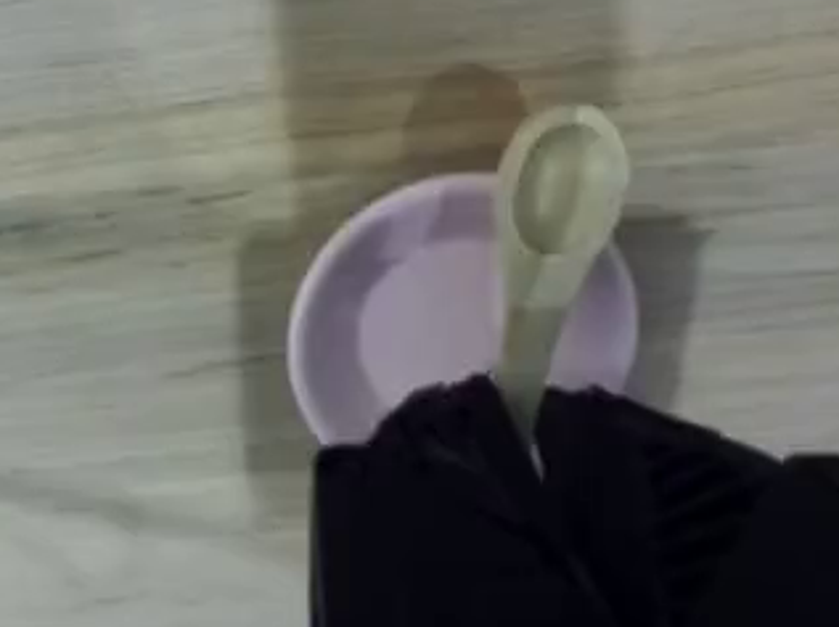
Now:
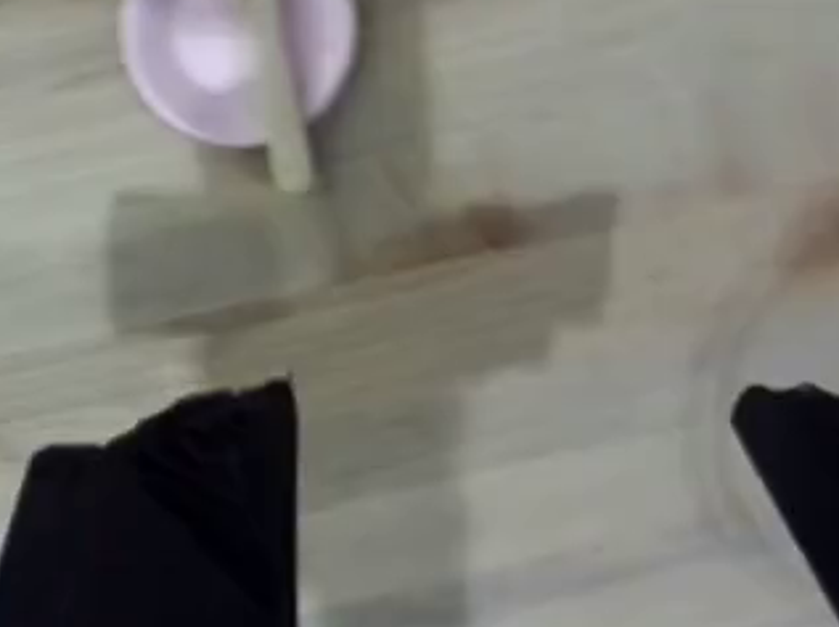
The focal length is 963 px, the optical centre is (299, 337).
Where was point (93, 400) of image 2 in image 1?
out of view
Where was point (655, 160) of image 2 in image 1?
out of view
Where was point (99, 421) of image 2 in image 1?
out of view
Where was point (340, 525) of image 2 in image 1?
out of view
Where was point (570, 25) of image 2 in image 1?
out of view
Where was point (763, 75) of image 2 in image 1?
out of view
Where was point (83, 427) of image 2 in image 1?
out of view
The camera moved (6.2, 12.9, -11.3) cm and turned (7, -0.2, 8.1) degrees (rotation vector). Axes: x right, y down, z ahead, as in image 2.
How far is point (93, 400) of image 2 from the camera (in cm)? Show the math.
Same point in image 1: out of view, so can't triangulate
Depth by eye: about 36.9 cm
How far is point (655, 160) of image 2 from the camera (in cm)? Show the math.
Same point in image 1: out of view, so can't triangulate
Depth by eye: about 36.8 cm
